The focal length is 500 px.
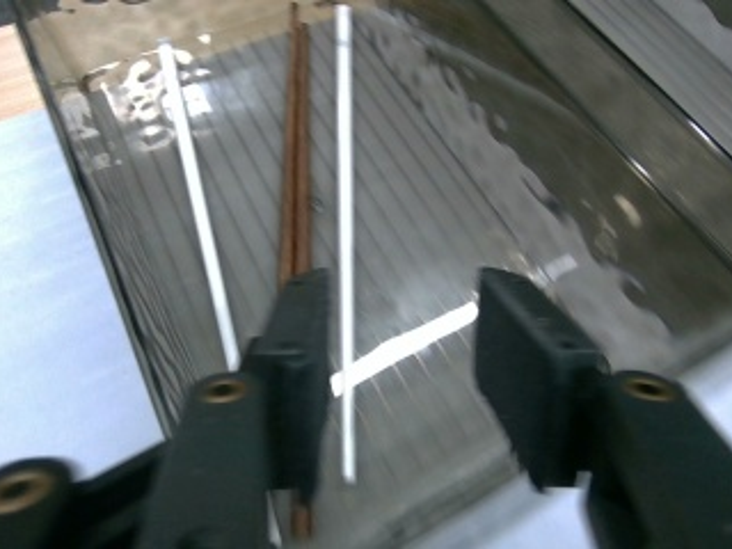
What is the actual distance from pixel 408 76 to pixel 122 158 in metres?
0.150

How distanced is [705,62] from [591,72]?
72mm

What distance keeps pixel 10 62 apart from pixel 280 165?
0.584ft

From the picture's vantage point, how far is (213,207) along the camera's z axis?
0.222m

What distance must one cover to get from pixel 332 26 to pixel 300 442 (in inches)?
10.23

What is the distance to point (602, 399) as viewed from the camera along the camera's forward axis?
0.221ft

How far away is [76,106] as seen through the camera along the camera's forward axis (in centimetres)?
23.9

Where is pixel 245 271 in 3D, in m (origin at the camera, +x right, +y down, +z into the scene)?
(-0.050, -0.001, 0.209)

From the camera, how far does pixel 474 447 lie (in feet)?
0.609

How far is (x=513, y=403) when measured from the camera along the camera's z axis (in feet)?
0.283

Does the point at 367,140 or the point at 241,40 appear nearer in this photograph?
the point at 367,140

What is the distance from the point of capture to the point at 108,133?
237 mm

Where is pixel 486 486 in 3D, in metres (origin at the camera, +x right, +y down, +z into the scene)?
(0.044, 0.077, 0.181)

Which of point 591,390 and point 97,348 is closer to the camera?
point 591,390

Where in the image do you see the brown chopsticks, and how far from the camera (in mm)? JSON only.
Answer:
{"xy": [293, 172], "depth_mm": 227}

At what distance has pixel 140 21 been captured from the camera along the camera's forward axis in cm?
24.8

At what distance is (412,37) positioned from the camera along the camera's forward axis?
27.6cm
